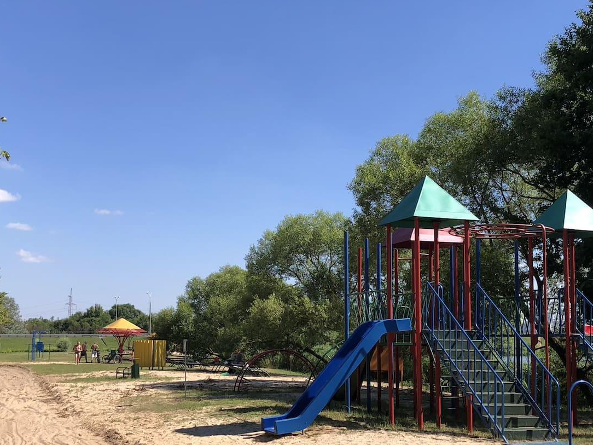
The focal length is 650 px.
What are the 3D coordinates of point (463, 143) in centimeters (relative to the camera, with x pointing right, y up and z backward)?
(628, 292, -2459)

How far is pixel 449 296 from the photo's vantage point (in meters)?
19.3

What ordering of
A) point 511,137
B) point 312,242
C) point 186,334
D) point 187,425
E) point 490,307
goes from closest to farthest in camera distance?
point 187,425 → point 490,307 → point 511,137 → point 312,242 → point 186,334

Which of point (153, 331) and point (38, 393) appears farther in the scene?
point (153, 331)

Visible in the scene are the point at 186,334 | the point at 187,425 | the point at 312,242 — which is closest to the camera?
the point at 187,425

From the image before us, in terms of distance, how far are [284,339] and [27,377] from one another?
43.0 feet

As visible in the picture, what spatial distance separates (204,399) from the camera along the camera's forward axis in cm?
1997

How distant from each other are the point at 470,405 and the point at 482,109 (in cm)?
1583

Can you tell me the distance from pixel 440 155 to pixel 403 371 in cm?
1001

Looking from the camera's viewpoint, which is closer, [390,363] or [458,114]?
[390,363]

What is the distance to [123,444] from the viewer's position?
42.4 ft

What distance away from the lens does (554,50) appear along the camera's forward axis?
77.8ft

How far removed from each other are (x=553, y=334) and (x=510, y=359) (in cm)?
142

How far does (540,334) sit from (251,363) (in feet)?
29.5

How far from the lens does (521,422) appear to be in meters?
12.7

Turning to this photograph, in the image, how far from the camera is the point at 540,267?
20.8 m

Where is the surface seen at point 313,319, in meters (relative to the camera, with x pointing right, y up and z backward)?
(0.93, -5.21, -34.26)

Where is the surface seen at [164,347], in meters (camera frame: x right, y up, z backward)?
(-8.54, -8.11, -41.69)

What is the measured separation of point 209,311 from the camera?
54.1 metres

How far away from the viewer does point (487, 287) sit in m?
21.3

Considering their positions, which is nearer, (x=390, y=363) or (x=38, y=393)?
(x=390, y=363)

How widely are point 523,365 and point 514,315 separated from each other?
5.57m

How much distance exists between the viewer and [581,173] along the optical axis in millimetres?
20837
